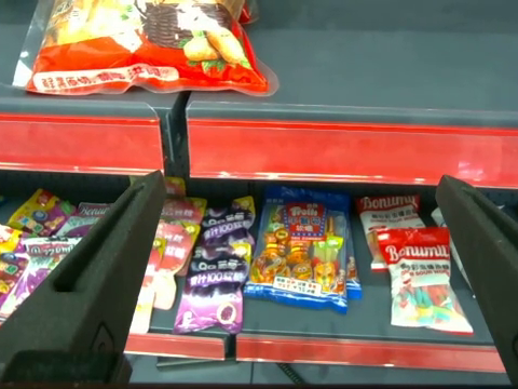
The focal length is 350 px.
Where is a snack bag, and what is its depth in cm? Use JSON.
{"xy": [148, 43], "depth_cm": 24.3}
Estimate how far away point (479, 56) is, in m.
0.30
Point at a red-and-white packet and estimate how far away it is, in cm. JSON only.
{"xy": [419, 275], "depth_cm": 46.9}
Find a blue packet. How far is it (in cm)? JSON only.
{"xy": [303, 249], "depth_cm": 49.3}
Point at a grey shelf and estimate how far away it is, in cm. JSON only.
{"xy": [385, 65], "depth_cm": 28.5}
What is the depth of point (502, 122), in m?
0.24
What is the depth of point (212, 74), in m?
0.25
